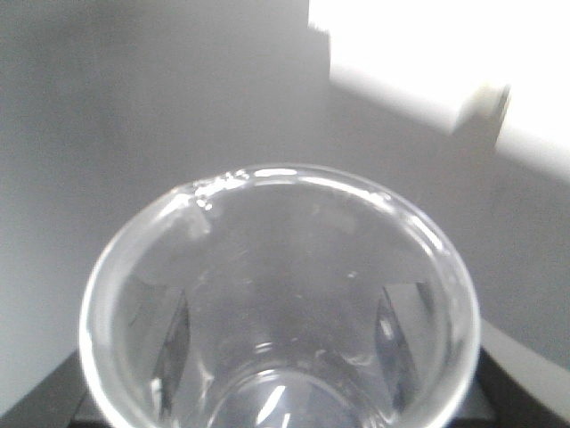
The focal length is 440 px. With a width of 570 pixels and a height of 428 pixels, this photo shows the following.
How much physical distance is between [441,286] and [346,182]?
1.25 inches

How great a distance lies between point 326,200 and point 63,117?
345 mm

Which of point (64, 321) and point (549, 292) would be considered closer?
point (64, 321)

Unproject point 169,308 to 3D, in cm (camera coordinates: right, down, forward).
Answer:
(-2.4, 2.3, 9.3)

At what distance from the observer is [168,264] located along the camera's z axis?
3.84 inches

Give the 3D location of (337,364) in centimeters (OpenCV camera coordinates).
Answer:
(1.4, 4.2, 11.5)

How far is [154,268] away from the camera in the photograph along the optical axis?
0.094 meters

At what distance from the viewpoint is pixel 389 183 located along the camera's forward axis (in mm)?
291

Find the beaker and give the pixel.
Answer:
[277,267]

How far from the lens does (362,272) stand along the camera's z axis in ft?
0.349

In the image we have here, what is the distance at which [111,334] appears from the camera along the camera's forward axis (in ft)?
0.260

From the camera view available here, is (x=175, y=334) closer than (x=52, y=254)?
Yes

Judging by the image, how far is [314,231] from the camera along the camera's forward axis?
4.27 inches

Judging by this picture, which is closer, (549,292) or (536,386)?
(536,386)

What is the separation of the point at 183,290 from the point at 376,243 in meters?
0.045

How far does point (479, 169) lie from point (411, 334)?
9.75 inches

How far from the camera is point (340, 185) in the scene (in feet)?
0.340

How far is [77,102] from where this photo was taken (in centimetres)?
37.1
